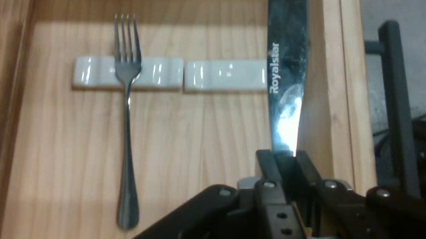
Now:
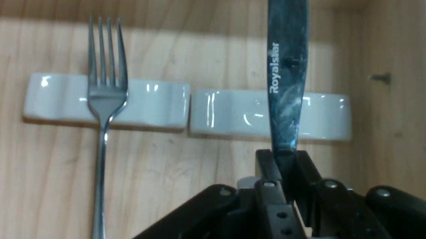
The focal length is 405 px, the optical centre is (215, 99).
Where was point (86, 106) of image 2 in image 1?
[114, 75]
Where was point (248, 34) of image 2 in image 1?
[221, 23]
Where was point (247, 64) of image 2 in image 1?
[222, 44]
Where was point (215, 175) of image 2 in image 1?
[203, 118]
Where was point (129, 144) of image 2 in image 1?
[144, 101]
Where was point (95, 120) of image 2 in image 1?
[121, 85]
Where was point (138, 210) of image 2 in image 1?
[153, 142]
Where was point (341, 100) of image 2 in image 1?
hidden
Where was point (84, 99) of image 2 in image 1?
[113, 71]
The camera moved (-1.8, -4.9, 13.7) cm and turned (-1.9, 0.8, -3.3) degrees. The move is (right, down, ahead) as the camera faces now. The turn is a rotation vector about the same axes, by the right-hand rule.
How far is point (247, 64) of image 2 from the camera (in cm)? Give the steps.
Match in image 1: (222, 44)
Lens distortion: small
Without the rotation = (222, 44) rotated by (1.9, -0.8, 3.3) degrees = (220, 31)
Parallax in y = 31 − 64 = -33 px
Pixels from centre = 31 − 99 = -68 px
Depth = (focal length × move down − pixels from centre × move ahead) / parallax = (405 × (-4.9) − (-68) × 13.7) / (-33) = (-1984.5 − (-931.6)) / (-33) = -1052.9 / (-33) = 31.9 cm
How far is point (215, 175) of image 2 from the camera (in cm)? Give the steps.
Match in image 1: (203, 118)
Lens distortion: small
Without the rotation = (203, 118) rotated by (1.9, -0.8, 3.3) degrees = (197, 104)
Parallax in y = 104 − 175 = -71 px
Pixels from centre = 104 − 99 = 5 px
Depth = (focal length × move down − pixels from centre × move ahead) / parallax = (405 × (-4.9) − 5 × 13.7) / (-71) = (-1984.5 − 68.5) / (-71) = -2053 / (-71) = 28.9 cm
